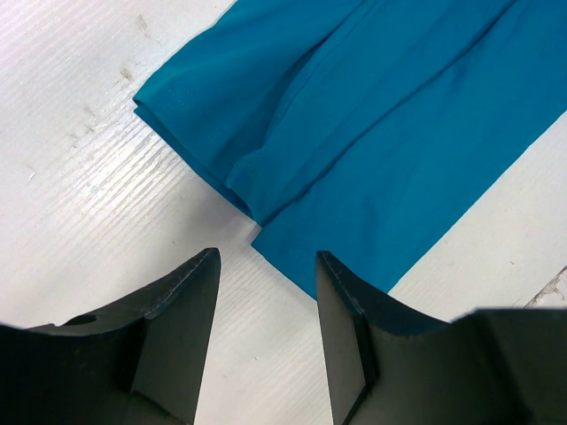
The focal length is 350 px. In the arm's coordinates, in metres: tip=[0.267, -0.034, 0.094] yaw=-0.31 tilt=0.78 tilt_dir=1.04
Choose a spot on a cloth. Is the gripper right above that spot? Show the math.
Cloth: pixel (399, 114)
Going straight down, the gripper lands at: (246, 228)
Error right in the picture: about 0.099 m
Error up in the picture: about 0.074 m
Picture right, in the arm's axes = (cos(yaw), sin(yaw)) = (cos(-0.31), sin(-0.31)) = (0.952, -0.305)
Picture up, in the arm's axes = (-sin(yaw), cos(yaw)) = (0.305, 0.952)
Move = error right * picture right + error up * picture up = 0.099 * (0.952, -0.305) + 0.074 * (0.305, 0.952) = (0.117, 0.040) m
Goal = tip + move = (0.267, -0.034) + (0.117, 0.040) = (0.384, 0.006) m
Distance to move = sqrt(0.117^2 + 0.040^2) = 0.124 m
Lined up (within 0.02 m)? 0.124 >= 0.02, so no
